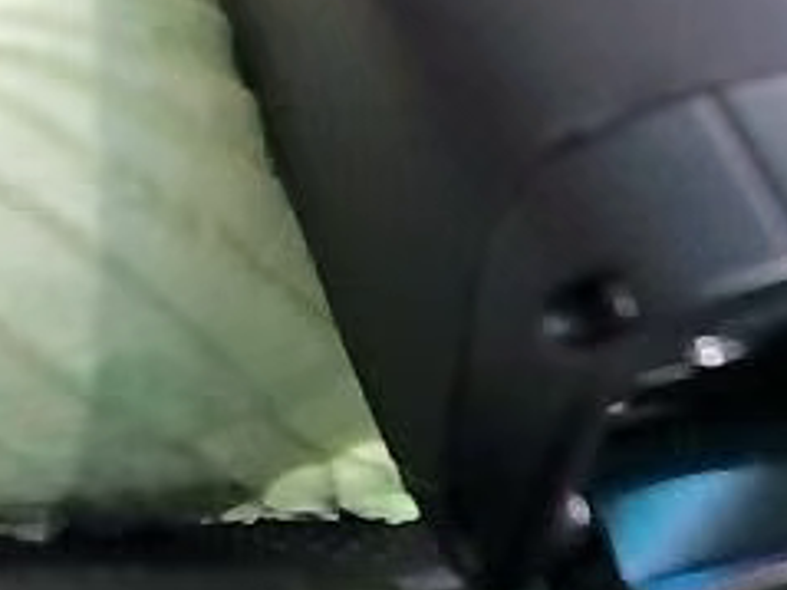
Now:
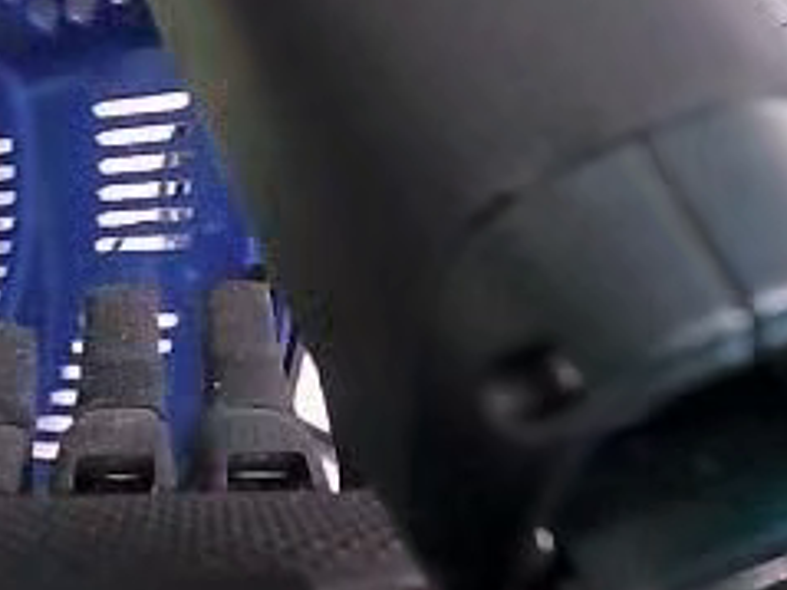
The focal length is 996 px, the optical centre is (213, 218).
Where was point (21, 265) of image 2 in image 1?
out of view
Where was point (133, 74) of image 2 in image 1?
out of view
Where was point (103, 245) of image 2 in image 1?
out of view
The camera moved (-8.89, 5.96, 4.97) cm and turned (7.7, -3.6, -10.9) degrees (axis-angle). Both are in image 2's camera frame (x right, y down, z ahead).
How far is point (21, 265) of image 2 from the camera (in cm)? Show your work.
Match in image 1: out of view, so can't triangulate
Depth ≈ 49.9 cm
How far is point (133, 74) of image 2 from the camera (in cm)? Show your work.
Match in image 1: out of view, so can't triangulate
Depth ≈ 50.9 cm
